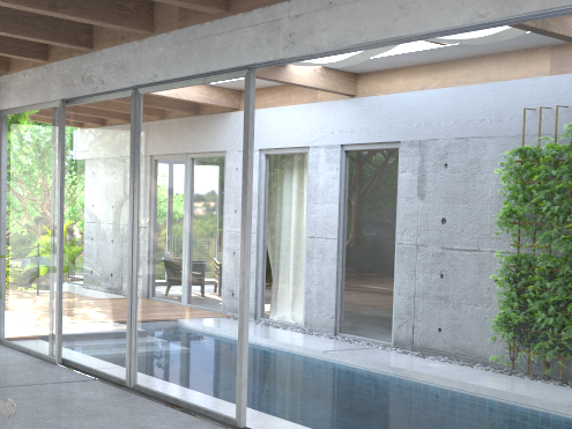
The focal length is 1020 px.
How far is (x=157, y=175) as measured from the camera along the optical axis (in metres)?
8.91

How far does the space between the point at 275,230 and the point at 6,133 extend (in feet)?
14.7

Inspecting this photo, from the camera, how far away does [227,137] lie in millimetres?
8026

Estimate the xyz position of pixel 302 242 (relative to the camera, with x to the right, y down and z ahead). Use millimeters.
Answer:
(214, 383, 14173)

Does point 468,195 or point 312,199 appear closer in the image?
point 468,195

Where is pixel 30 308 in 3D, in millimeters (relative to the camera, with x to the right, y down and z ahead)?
(-2802, 1025, 11017)

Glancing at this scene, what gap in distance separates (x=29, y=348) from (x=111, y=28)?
4140 millimetres

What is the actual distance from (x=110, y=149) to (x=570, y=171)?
4433mm

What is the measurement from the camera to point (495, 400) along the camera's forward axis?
9768mm

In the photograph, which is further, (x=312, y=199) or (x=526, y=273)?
(x=312, y=199)

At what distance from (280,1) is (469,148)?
16.2 ft

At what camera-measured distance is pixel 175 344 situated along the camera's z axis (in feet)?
28.3

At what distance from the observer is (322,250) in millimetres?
13686

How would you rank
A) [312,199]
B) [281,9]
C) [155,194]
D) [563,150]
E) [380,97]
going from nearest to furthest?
[281,9] → [155,194] → [563,150] → [380,97] → [312,199]

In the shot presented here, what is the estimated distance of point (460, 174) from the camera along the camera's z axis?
11.7 metres

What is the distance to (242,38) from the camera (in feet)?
25.0

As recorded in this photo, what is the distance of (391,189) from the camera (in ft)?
41.9

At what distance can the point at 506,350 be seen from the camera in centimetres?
1113

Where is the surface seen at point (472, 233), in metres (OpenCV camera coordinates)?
(2.03, 0.21, 11.59)

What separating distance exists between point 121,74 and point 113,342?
2.51m

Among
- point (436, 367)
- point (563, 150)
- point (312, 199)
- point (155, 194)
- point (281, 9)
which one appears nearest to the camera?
point (281, 9)

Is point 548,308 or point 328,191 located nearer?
point 548,308

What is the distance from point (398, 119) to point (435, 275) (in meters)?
1.95
